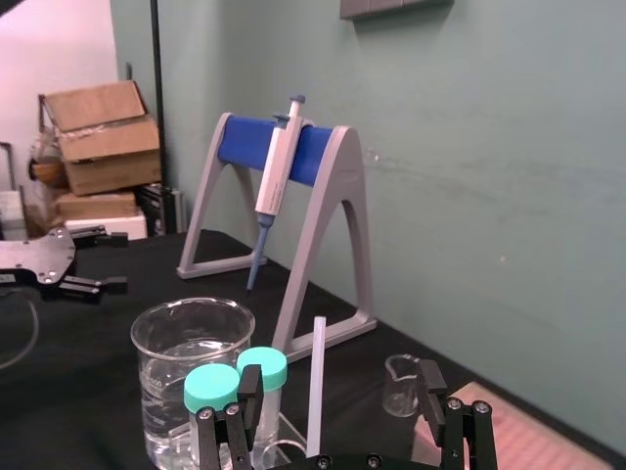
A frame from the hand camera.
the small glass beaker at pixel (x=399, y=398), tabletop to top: 48 mm
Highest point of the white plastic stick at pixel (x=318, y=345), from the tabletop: 170 mm
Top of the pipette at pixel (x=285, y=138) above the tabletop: 271 mm
